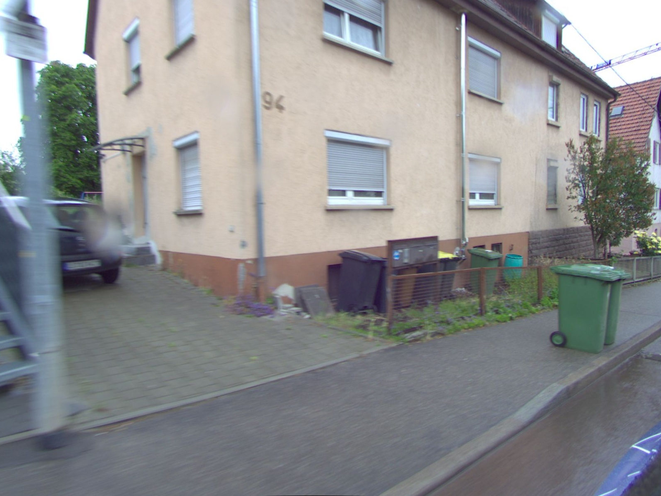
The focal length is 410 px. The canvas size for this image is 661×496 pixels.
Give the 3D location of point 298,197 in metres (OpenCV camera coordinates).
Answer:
(-0.54, -0.81, 6.82)

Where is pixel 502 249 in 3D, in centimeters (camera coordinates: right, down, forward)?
(497, 3, 1202)

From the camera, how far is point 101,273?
7.14 m

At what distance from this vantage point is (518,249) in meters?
12.6

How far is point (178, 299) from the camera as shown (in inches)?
254

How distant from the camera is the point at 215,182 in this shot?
669 cm

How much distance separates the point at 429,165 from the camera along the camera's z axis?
9.38 meters

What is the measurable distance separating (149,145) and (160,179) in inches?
34.8

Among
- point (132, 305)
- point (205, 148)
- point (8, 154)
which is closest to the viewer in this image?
point (132, 305)

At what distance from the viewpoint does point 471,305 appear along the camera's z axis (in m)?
7.63

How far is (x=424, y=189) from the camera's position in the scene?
9.29 metres

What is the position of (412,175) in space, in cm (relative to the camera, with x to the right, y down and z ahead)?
(176, -152, 895)

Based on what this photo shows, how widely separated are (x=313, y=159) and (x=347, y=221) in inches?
52.6

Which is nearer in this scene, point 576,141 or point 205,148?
point 205,148

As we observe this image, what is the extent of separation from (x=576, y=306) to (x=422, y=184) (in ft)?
14.4

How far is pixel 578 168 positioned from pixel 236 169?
14.7 m

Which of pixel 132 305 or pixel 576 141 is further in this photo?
pixel 576 141

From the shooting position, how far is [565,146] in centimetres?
1491

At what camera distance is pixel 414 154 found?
8.99 metres

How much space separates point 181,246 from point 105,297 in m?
1.88

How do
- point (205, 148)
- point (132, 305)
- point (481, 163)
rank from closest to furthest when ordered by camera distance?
1. point (132, 305)
2. point (205, 148)
3. point (481, 163)

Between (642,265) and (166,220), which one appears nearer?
(166,220)

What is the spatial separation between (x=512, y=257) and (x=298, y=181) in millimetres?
7482
